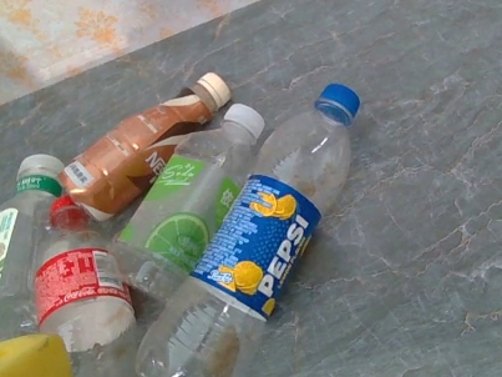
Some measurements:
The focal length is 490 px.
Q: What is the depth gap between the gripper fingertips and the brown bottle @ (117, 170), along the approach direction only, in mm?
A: 291 millimetres
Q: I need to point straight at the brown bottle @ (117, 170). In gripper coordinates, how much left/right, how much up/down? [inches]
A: 6.2 inches to the left; 3.9 inches down
